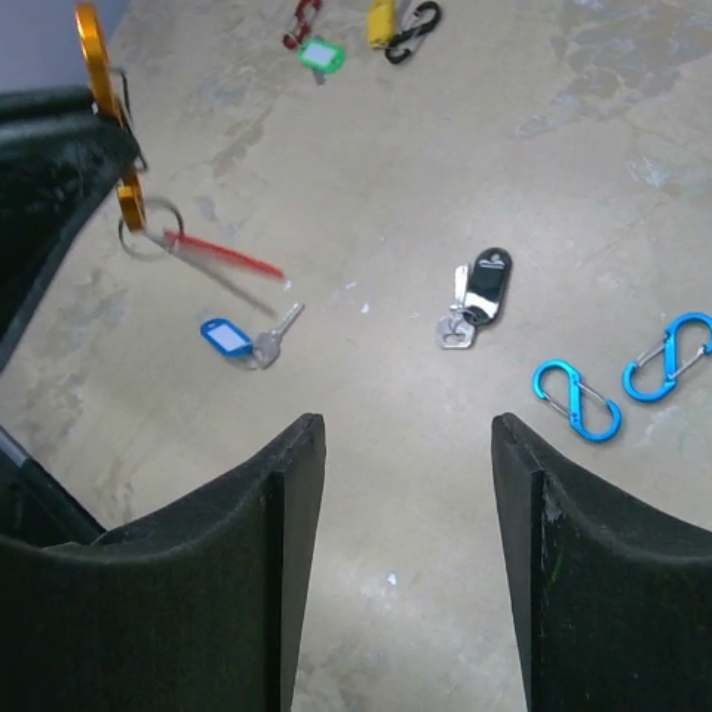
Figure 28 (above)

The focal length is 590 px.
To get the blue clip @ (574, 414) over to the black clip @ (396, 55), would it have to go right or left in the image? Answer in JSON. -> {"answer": "left"}
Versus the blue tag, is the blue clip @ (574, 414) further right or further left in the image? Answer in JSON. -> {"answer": "right"}
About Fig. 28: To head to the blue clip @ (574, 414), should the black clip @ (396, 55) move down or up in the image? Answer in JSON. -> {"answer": "down"}
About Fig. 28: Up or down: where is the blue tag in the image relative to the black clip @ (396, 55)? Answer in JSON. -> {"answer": "down"}
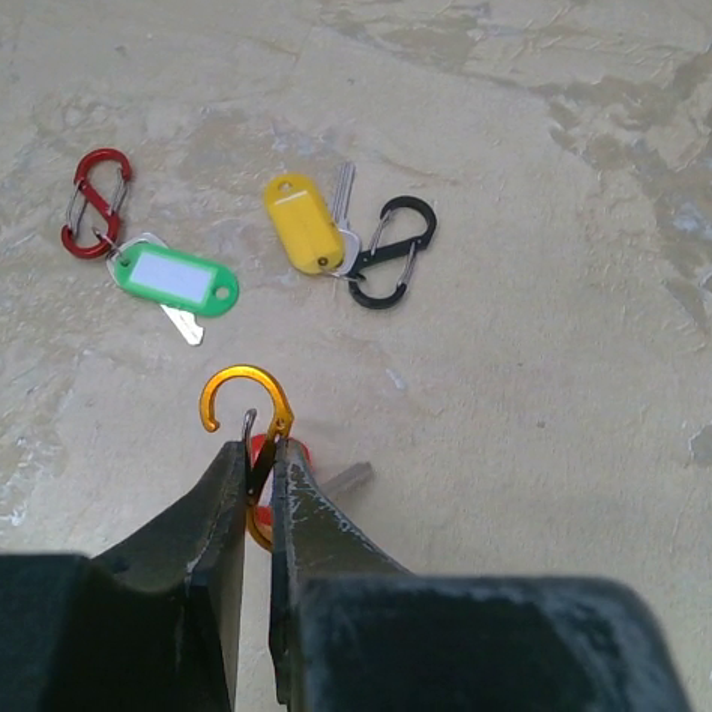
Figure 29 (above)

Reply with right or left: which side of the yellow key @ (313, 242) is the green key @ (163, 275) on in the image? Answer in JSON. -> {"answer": "left"}
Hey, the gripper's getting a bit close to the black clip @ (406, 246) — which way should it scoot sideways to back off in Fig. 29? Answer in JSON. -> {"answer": "left"}
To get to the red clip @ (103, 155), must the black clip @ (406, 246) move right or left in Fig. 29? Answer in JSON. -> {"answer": "left"}
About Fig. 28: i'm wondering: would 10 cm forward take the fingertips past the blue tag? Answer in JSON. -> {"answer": false}
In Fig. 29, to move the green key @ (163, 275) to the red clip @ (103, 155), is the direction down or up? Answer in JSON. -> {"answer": "up"}
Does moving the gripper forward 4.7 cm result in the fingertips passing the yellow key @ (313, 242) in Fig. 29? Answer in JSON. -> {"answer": false}
